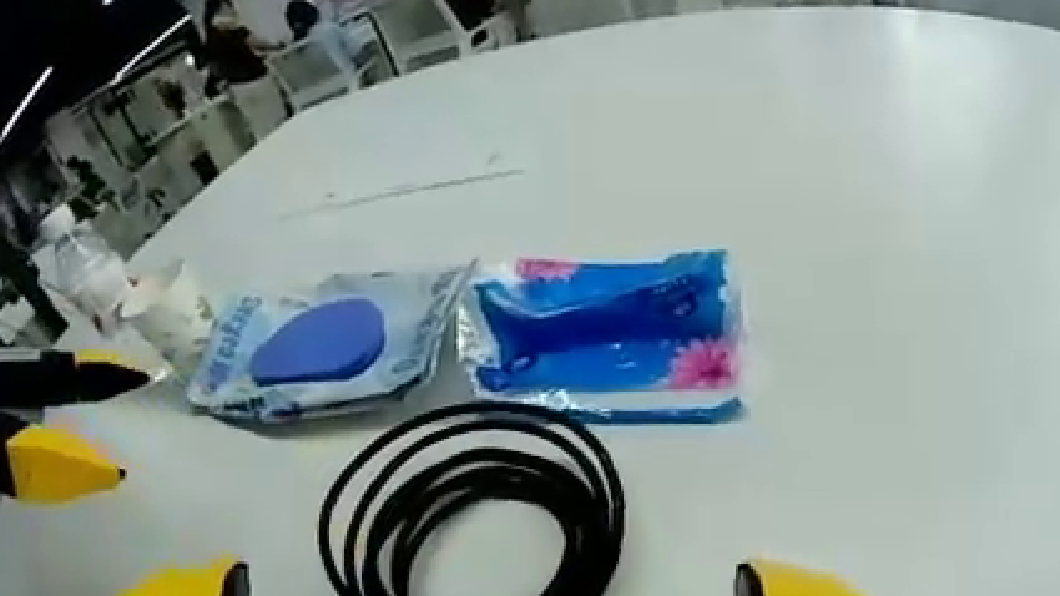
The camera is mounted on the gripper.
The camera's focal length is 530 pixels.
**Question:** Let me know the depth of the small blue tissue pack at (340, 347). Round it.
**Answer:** about 12 in

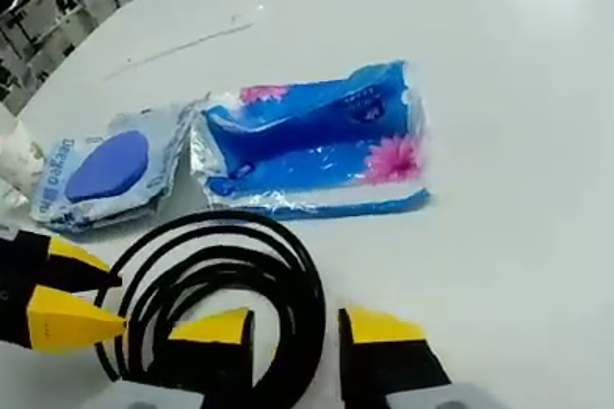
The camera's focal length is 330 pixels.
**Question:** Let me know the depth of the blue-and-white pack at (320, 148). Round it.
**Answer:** about 8 in

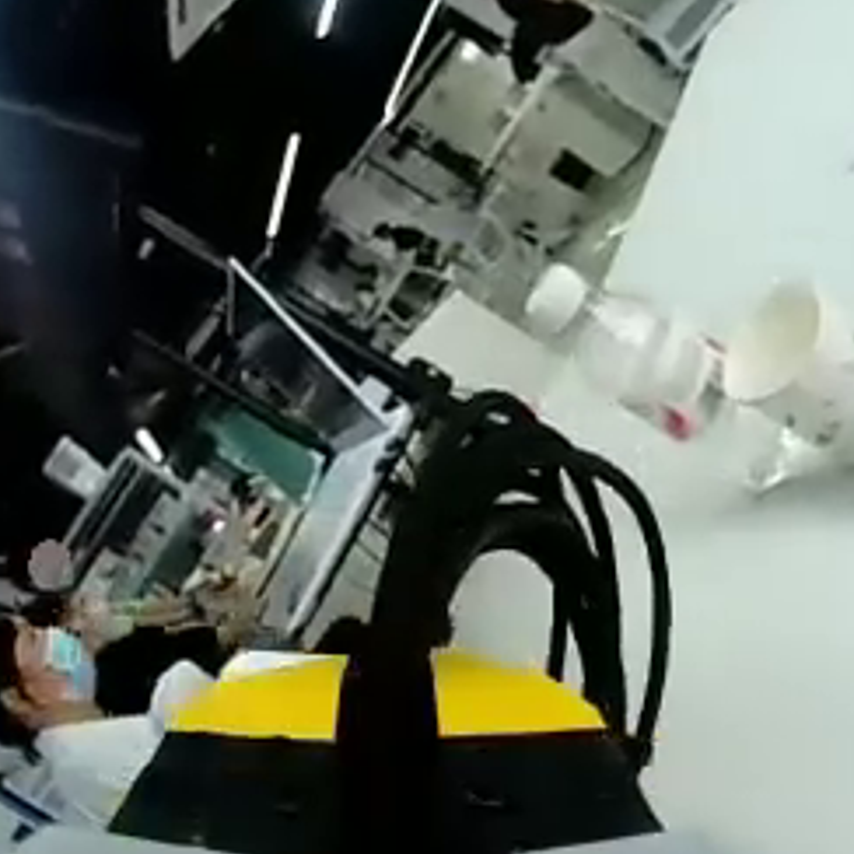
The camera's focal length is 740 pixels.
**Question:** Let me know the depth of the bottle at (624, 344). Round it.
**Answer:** about 14 in

